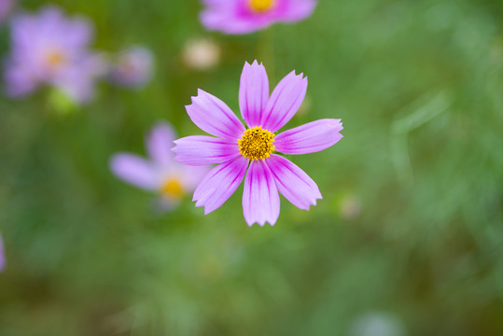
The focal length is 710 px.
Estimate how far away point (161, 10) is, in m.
0.507
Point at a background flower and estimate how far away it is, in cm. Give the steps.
Pixel: (51, 55)
Edges: (10, 40), (102, 73)
Apparent span = sqrt((102 - 10)^2 + (73 - 40)^2) = 98 px
Actual span: about 6.4 cm
Distance from the camera = focal length * actual span / apparent span = 710 * 6.4 / 98 = 46.4 cm
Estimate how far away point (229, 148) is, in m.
0.290
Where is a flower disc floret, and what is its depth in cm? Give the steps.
Pixel: (257, 144)
Edges: (239, 147), (273, 140)
Apparent span = sqrt((273 - 239)^2 + (147 - 140)^2) = 35 px
Actual span: about 1.5 cm
Distance from the camera = focal length * actual span / apparent span = 710 * 1.5 / 35 = 30.4 cm
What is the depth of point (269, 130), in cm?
29.0
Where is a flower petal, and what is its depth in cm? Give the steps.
Pixel: (309, 137)
Edges: (275, 146), (342, 129)
Apparent span = sqrt((342 - 275)^2 + (146 - 129)^2) = 69 px
Actual span: about 2.6 cm
Distance from the camera = focal length * actual span / apparent span = 710 * 2.6 / 69 = 26.8 cm
